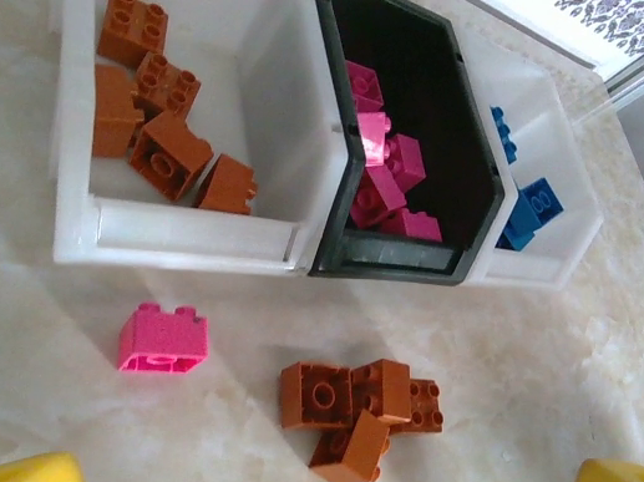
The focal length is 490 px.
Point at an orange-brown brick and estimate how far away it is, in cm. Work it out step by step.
Location: (135, 25)
Opposite edges: (103, 27), (165, 40)
Span in the image = √((165 − 103)² + (40 − 27)²) = 63 px
True span ≈ 3.2 cm
Distance from the camera = focal length × true span ÷ span in the image = 490 × 3.2 ÷ 63 = 24.9 cm
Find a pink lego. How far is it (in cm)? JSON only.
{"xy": [160, 341], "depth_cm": 20.3}
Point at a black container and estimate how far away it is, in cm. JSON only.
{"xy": [397, 37], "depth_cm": 33.6}
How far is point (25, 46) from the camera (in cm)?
24.8
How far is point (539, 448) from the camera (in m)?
0.360
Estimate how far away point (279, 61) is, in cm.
27.4
